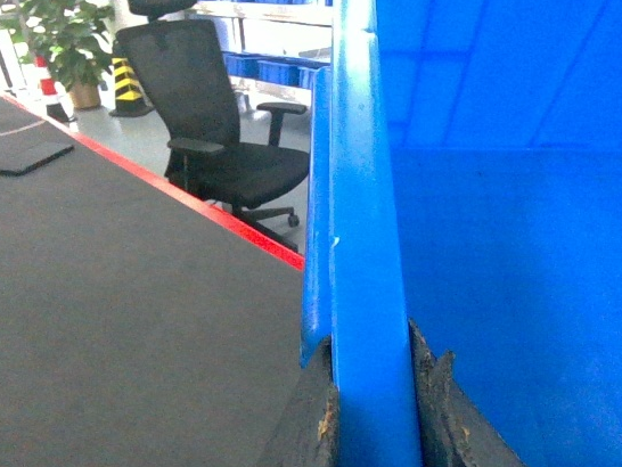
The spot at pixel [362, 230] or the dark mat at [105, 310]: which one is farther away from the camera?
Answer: The dark mat at [105, 310].
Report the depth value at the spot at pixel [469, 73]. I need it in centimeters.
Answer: 27.7 centimeters.
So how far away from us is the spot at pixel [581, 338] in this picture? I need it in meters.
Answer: 0.252 meters.
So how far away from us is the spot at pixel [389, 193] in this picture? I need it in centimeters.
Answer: 11.2 centimeters.
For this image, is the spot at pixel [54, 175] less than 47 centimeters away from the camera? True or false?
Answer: False.
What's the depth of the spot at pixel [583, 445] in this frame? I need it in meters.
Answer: 0.218 meters.
